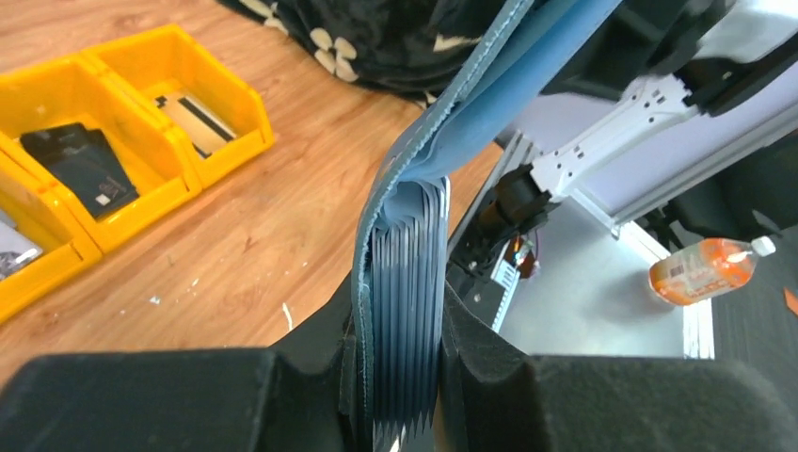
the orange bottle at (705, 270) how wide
10.3 centimetres
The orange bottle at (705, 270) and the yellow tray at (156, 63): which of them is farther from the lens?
The orange bottle
